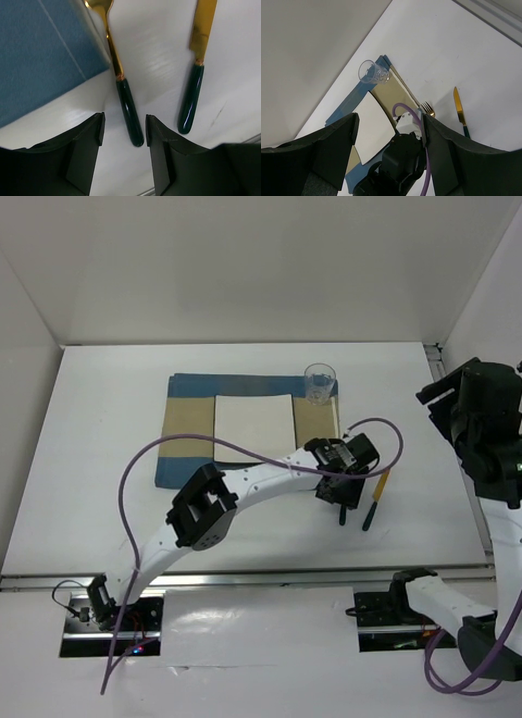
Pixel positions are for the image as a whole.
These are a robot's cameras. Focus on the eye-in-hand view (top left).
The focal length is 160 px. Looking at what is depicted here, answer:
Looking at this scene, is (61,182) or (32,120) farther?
(32,120)

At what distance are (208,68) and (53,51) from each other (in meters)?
0.142

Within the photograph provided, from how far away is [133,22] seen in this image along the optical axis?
0.127 meters

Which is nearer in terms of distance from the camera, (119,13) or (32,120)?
(119,13)

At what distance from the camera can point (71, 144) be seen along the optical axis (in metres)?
0.080

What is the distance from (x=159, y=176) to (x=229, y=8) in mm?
149

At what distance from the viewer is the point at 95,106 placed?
15.4 cm

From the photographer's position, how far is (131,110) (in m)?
0.157

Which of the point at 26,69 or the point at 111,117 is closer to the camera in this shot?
the point at 26,69

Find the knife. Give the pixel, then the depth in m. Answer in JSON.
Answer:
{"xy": [191, 94], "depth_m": 0.162}

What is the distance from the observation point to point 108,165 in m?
0.196

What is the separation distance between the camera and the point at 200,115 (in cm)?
18.8

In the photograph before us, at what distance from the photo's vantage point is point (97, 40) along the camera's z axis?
0.120 meters

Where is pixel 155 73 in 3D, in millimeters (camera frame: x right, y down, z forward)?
(23, -25, 151)

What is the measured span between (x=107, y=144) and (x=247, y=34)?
0.181 metres

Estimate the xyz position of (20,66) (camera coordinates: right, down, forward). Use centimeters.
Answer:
(-8.0, -2.4, 11.5)

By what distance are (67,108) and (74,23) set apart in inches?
2.96

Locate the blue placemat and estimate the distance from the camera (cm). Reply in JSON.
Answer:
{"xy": [41, 53], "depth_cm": 11.3}

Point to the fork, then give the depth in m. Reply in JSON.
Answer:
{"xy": [129, 109], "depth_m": 0.157}

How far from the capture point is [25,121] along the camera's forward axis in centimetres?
14.6
